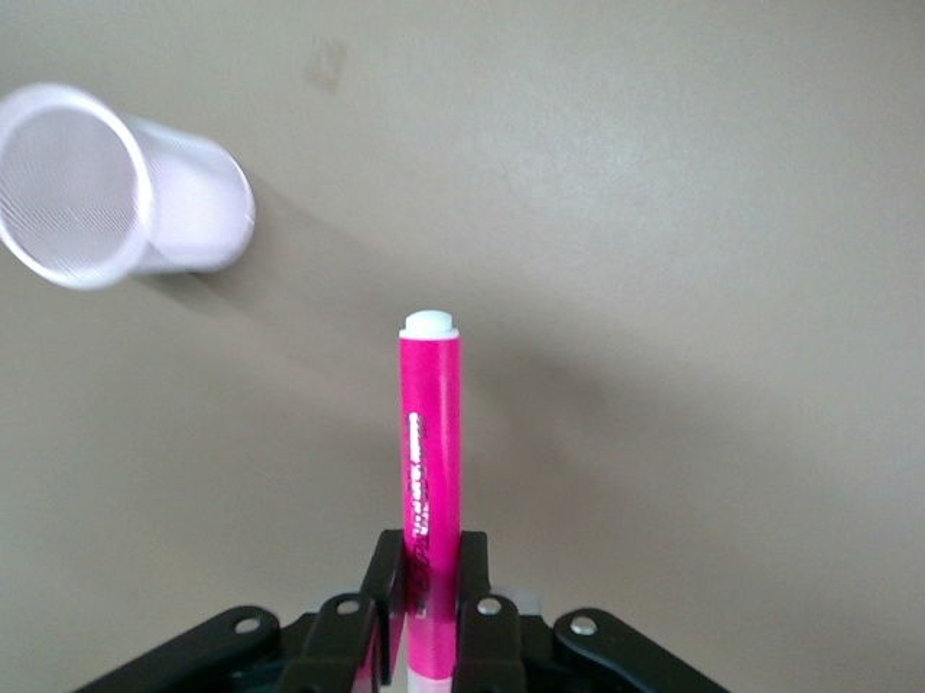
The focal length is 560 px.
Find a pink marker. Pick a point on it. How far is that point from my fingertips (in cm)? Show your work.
Where the fingertips would meet: at (431, 564), depth ≈ 16.4 cm
Pink marker: at (429, 462), depth ≈ 14.1 cm
Forward = object depth - fingertip depth = 14.1 - 16.4 = -2.3 cm
Right of the fingertips ≈ 0.1 cm
Down from the fingertips ≈ -3.5 cm
Distance = sqrt(forward^2 + right^2 + down^2) = sqrt((-2.3)^2 + 0.1^2 + (-3.5)^2) = 4.2 cm
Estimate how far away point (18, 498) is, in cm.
42.5
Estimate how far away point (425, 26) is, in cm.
31.2
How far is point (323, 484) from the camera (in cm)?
37.9
